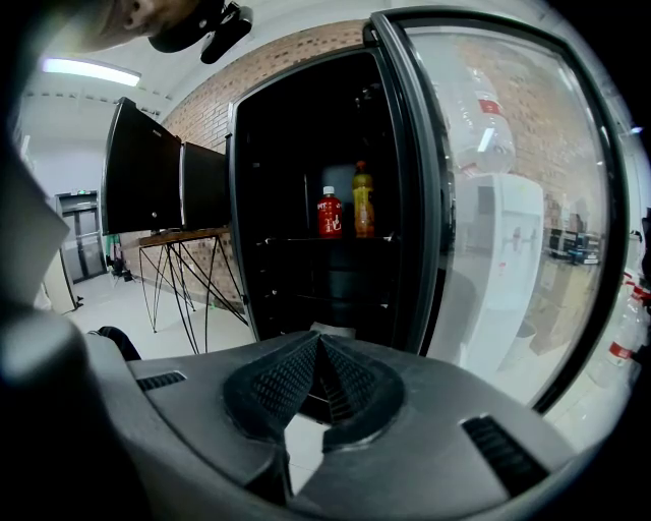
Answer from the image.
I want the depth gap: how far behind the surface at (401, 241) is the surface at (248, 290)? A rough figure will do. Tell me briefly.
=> Looks like 6 inches.
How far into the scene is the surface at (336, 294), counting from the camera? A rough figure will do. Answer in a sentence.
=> The camera is 24 inches from the surface at (336, 294).
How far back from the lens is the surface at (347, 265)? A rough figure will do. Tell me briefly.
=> Looks like 22 inches.
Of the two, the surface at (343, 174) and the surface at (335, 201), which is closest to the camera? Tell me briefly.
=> The surface at (335, 201).
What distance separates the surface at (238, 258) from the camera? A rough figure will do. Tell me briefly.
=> Roughly 13 inches.
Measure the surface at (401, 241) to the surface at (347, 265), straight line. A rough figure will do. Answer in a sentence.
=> The distance is about 15 inches.
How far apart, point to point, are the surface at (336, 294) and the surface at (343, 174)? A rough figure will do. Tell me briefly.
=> approx 18 inches
